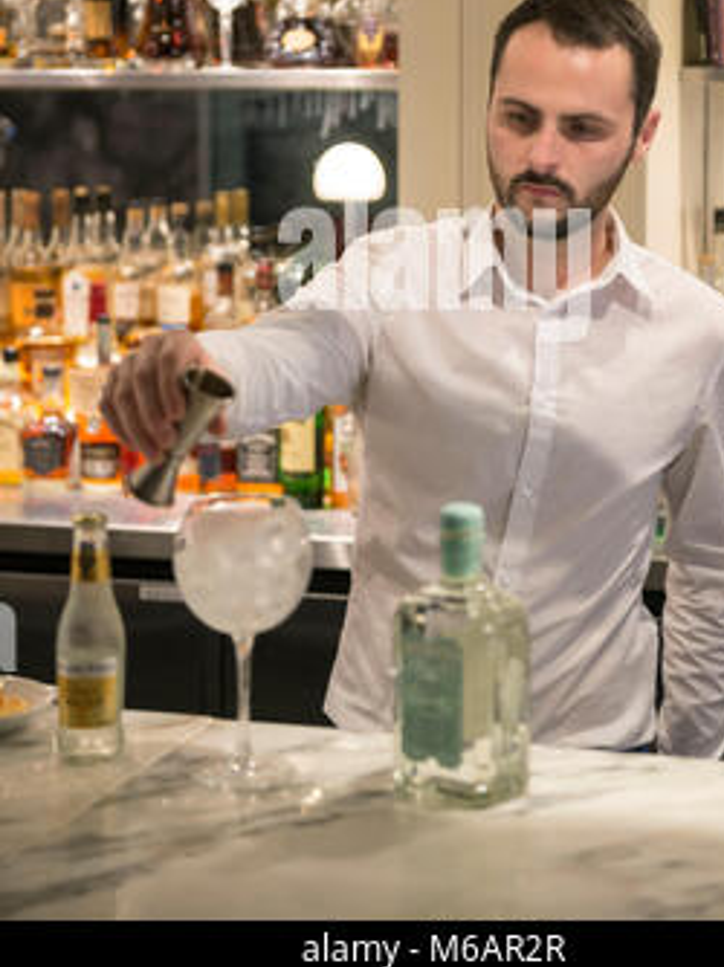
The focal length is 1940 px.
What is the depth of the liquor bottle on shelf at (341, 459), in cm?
349.0
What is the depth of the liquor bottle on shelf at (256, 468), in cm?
352.0
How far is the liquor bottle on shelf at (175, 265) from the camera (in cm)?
374.8
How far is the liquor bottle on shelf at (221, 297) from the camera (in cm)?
370.1
